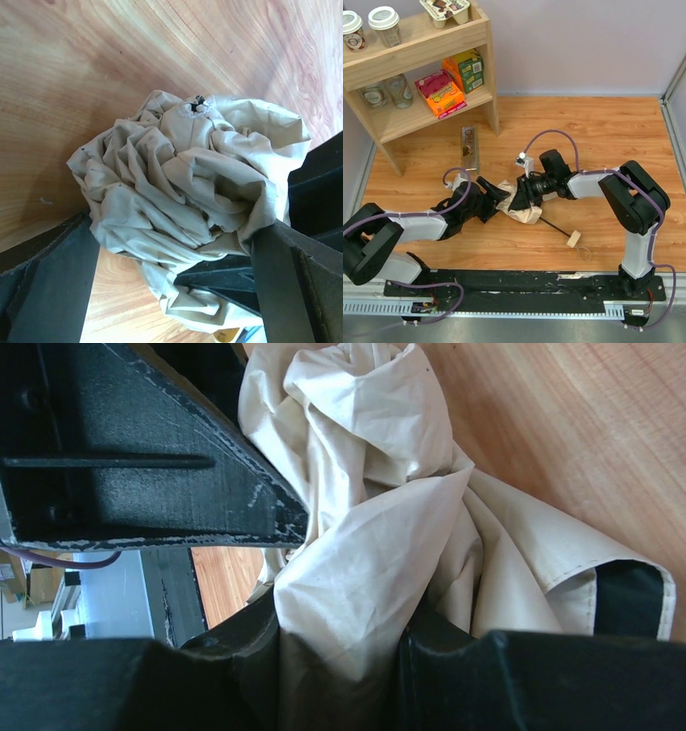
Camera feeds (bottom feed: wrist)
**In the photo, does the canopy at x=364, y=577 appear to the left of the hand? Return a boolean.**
False

